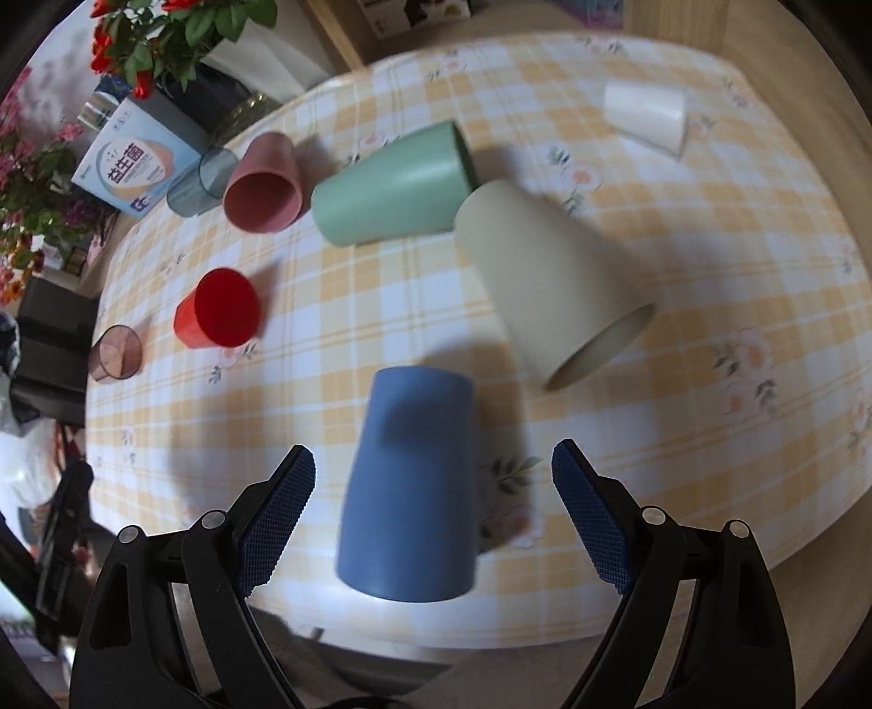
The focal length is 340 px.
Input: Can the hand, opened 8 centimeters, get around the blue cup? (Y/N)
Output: Y.
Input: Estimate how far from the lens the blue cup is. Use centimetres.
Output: 13.4
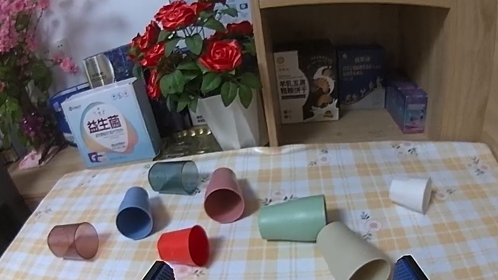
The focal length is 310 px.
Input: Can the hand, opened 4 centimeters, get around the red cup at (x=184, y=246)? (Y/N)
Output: N.
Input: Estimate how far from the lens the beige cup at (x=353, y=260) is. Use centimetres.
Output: 37.2
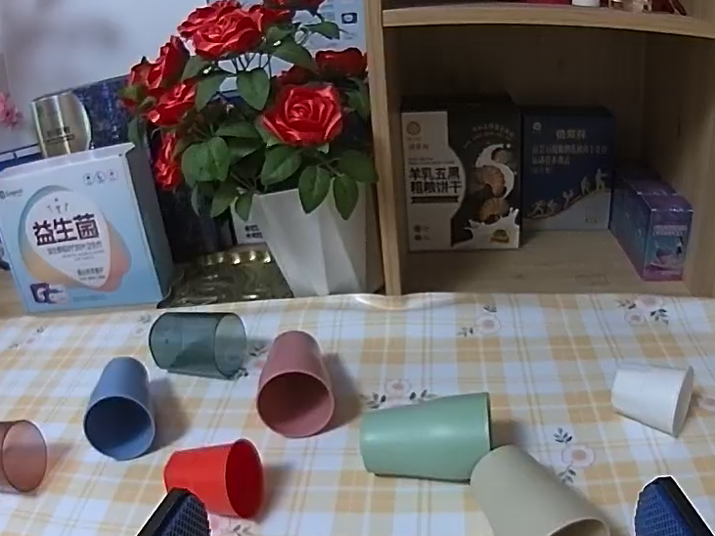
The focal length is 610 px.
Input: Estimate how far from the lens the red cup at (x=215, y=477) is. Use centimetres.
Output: 44.3
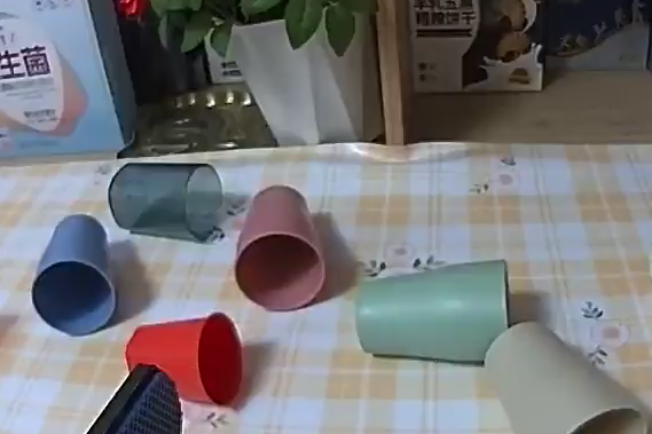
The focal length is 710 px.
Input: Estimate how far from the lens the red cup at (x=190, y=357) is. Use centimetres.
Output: 44.1
